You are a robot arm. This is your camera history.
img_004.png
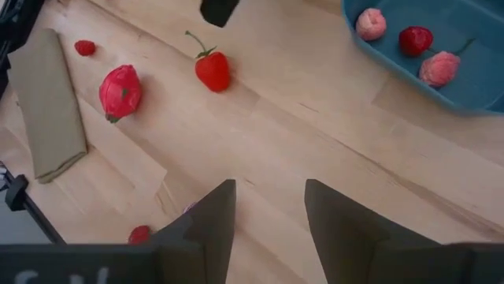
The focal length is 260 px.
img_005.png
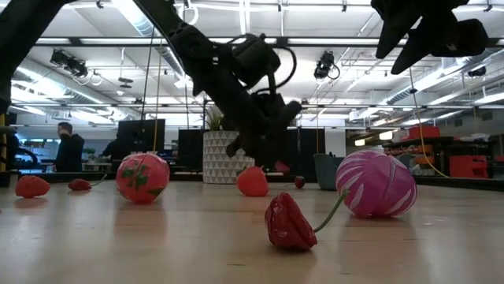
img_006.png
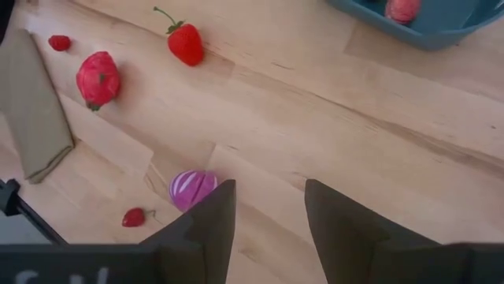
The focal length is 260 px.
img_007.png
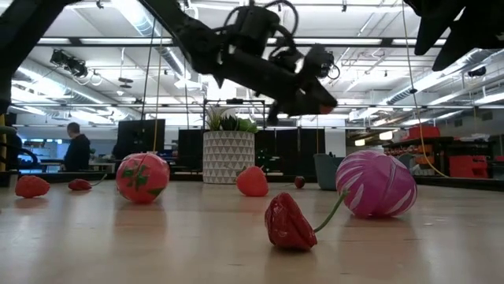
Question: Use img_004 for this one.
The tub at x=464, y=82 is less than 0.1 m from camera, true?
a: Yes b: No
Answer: b

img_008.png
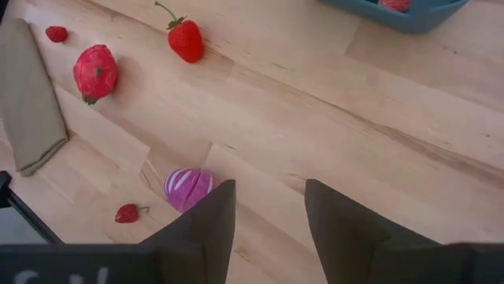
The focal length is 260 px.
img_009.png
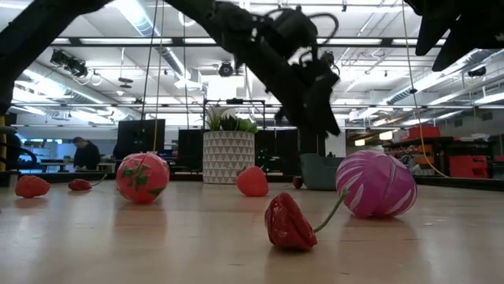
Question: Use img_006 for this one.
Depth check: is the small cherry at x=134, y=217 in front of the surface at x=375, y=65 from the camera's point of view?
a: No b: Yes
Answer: a

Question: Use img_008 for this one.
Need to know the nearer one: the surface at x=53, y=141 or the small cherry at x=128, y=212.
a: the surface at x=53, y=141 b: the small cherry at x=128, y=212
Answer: b

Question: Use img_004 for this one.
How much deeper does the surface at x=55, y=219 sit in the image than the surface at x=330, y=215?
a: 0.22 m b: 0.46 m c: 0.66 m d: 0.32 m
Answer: d

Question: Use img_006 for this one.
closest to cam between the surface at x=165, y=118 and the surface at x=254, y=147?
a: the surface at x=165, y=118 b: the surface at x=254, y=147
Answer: b

